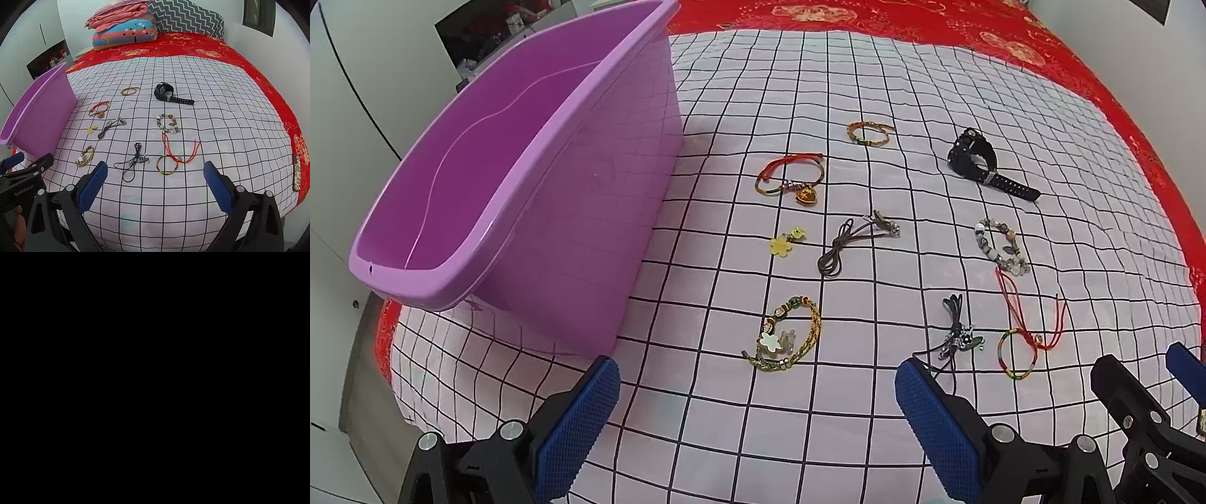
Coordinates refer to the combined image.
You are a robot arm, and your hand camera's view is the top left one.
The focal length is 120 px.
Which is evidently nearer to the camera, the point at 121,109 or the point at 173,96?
the point at 121,109

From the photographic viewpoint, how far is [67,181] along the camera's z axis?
9.26 inches

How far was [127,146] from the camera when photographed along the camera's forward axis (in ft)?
0.97

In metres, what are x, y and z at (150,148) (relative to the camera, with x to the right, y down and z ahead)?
(-0.013, 0.040, 0.289)

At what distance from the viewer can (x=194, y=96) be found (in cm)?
39.4

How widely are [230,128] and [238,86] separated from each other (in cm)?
29.3

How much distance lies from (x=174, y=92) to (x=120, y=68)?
361 mm

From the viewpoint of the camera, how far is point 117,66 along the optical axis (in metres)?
0.58

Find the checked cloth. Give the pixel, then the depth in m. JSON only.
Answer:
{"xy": [213, 116], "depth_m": 0.334}

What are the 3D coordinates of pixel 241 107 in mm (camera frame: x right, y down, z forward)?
(318, -91, 349)

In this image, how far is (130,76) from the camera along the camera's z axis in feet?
1.66

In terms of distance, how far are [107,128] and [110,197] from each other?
195 millimetres

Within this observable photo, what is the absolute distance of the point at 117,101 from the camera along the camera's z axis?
39.4 centimetres

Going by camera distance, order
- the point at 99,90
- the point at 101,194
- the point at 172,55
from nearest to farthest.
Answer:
the point at 101,194
the point at 99,90
the point at 172,55

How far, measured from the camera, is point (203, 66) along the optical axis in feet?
1.79

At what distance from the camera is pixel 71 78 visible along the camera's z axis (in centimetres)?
59.4

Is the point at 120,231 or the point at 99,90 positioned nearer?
the point at 120,231

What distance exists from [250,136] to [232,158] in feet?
0.35
